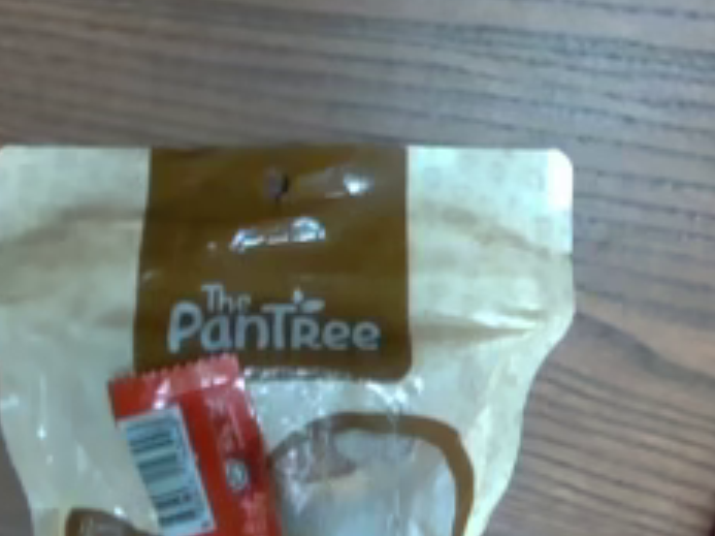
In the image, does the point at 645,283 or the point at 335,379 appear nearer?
the point at 335,379

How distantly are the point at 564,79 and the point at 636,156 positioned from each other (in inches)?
1.13

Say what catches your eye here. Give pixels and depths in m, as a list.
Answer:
- snack pouch (261, 255): 0.260 m

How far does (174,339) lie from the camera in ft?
0.821

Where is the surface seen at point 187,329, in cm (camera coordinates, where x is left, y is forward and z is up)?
(4.3, 25.1, -1.6)

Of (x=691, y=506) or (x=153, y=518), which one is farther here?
(x=691, y=506)

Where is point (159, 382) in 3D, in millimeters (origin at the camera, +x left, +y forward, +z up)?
(49, 247, -28)

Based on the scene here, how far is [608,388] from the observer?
0.283 meters

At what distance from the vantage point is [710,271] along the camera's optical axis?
0.280 meters

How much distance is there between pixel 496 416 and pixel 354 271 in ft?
0.179

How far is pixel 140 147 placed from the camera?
27.1cm

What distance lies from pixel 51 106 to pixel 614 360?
0.169 metres

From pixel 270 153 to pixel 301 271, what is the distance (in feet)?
0.114

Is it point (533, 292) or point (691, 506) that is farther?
point (691, 506)

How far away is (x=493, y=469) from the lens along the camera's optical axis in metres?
0.274

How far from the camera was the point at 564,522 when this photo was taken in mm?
287

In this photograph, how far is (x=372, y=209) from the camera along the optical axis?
10.50 inches

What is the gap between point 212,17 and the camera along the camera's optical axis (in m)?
0.268
